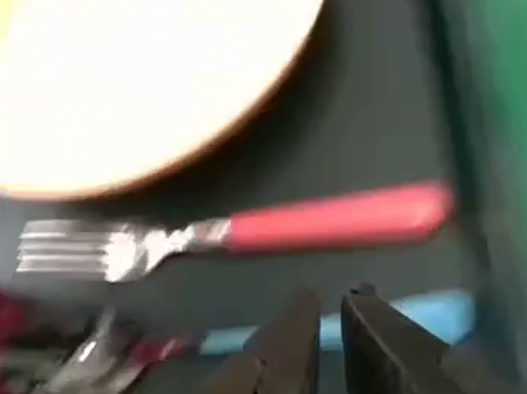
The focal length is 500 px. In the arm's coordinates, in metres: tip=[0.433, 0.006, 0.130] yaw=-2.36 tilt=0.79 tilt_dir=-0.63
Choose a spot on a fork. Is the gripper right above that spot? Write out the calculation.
Fork: at (248, 229)
Going straight down, the gripper lands at: (354, 376)
Gap right in the picture: about -0.048 m
Gap up in the picture: about 0.072 m
Picture right, in the arm's axes = (cos(yaw), sin(yaw)) = (cos(-2.36), sin(-2.36)) = (-0.710, -0.704)
Picture up, in the arm's axes = (-sin(yaw), cos(yaw)) = (0.704, -0.710)
Move = gap right * picture right + gap up * picture up = -0.048 * (-0.710, -0.704) + 0.072 * (0.704, -0.710) = (0.085, -0.017) m
New position = tip + move = (0.433, 0.006) + (0.085, -0.017) = (0.518, -0.011) m
Distance to move = sqrt(0.085^2 + (-0.017)^2) = 0.087 m
Lined up (within 0.02 m)? 0.087 >= 0.02, so no
